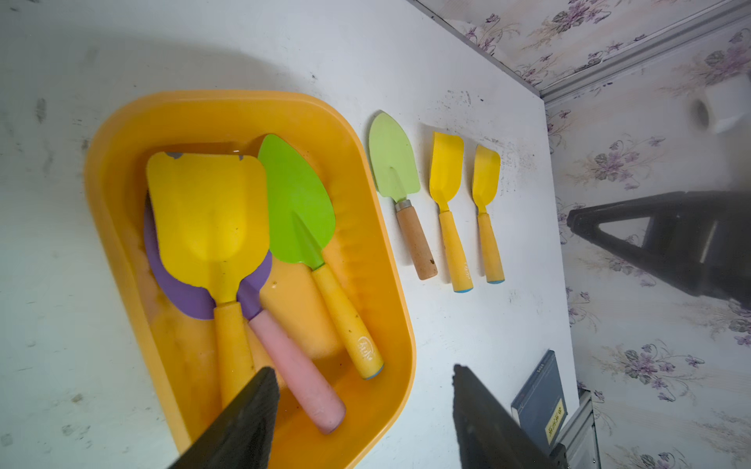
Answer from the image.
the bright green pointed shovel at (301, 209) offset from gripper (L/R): Left 63 mm.
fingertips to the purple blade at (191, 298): 152 mm.
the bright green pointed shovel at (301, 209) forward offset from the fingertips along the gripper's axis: 159 mm.
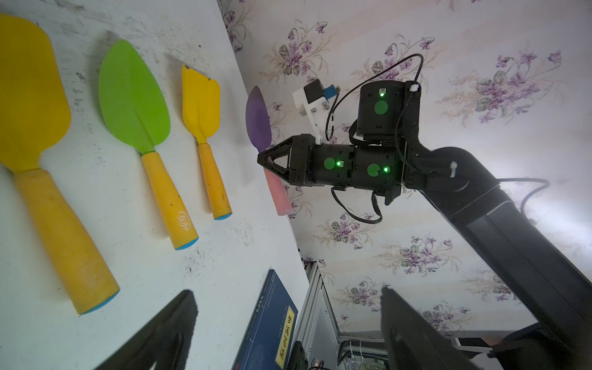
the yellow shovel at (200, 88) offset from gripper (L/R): Left 134 mm.
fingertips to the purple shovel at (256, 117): 329 mm.
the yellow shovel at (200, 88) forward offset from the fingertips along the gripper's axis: 267 mm.
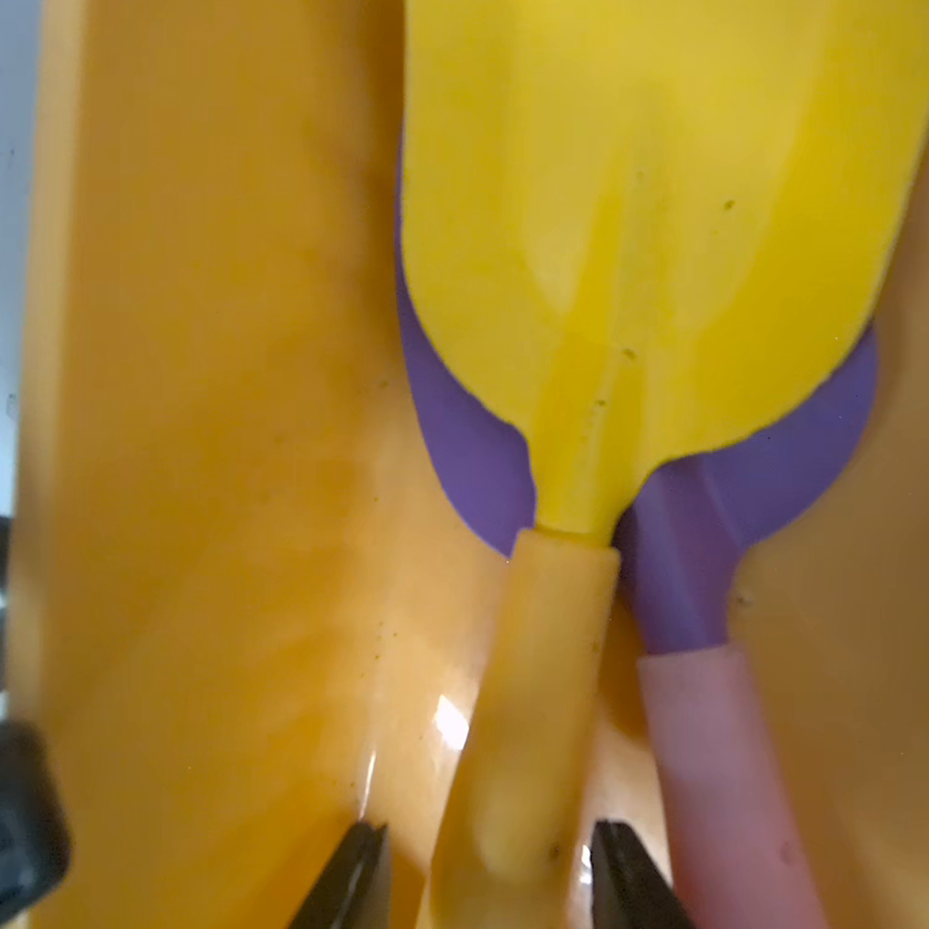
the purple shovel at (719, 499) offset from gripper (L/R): Right 37 mm.
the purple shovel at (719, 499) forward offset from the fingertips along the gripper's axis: 22 mm.
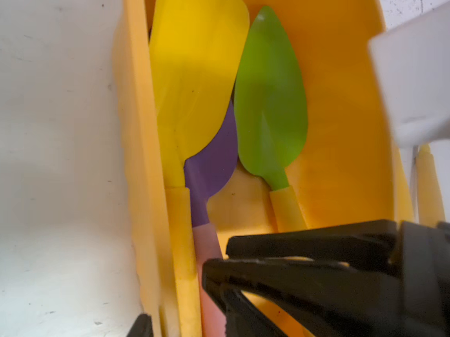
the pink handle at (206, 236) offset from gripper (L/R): Right 6 mm.
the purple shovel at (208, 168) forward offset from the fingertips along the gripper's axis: 88 mm.
